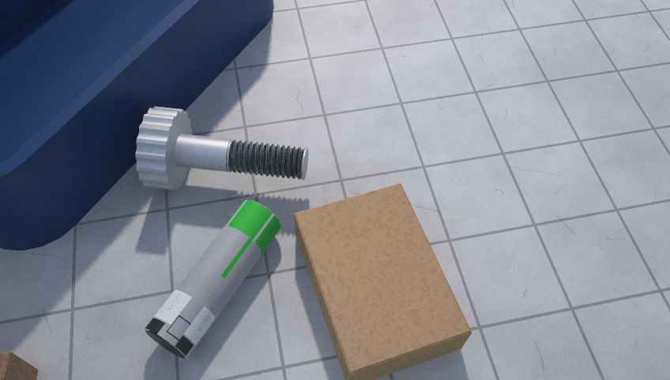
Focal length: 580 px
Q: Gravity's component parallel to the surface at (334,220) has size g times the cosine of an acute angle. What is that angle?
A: 90°
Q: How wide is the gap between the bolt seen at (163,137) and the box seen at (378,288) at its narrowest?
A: 1.8 cm
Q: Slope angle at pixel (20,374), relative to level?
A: 90°
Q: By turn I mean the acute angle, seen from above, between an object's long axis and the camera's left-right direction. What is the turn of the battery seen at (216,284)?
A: 60°
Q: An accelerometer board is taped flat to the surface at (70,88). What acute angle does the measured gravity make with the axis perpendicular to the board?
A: 0°
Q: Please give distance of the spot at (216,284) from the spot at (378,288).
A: 6.6 cm
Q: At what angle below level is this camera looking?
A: 58°
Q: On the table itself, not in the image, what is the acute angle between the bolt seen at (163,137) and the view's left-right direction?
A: 7°
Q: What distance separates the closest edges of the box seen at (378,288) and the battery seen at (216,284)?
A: 0.6 cm
